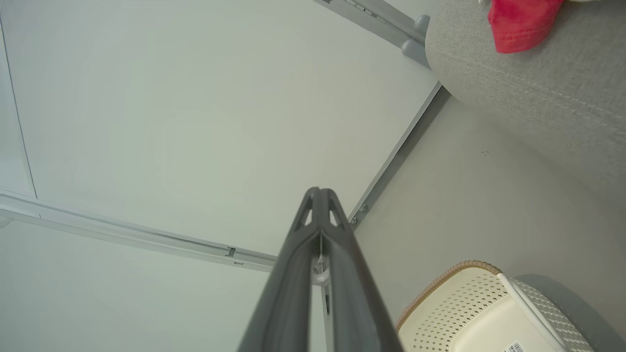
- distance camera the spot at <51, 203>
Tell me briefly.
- The spot at <51, 203> has a depth from the camera of 0.872 m.
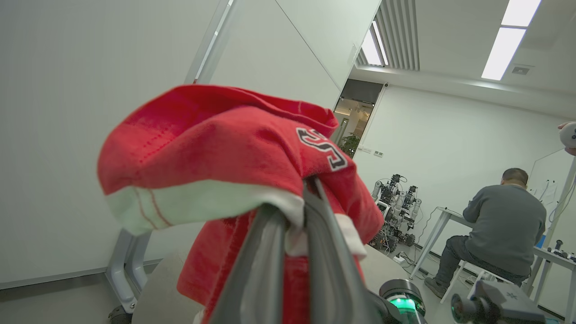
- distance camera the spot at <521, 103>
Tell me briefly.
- The spot at <521, 103> has a depth from the camera of 3.047 m.
